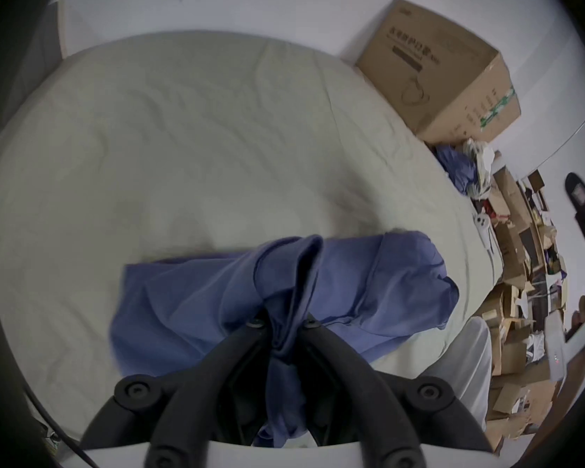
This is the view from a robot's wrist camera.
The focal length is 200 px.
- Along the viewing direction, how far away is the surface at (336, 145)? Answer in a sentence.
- Judging by eye, the surface at (336, 145) is 35.4 centimeters from the camera.
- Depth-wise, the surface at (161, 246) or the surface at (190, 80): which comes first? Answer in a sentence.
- Depth-wise, of the surface at (161, 246) and the surface at (190, 80), the nearer is the surface at (161, 246).
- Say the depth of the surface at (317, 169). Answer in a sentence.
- Measured from the camera, the surface at (317, 169) is 30.7 centimeters away.
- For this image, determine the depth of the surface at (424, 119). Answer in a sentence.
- The surface at (424, 119) sits 53.8 centimeters from the camera.
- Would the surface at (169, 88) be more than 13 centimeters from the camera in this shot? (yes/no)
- yes
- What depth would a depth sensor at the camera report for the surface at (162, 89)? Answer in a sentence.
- From where the picture was taken, the surface at (162, 89) is about 26.5 centimeters away.
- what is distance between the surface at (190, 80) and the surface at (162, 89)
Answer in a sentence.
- Going straight from the surface at (190, 80) to the surface at (162, 89) covers 6.6 centimeters.
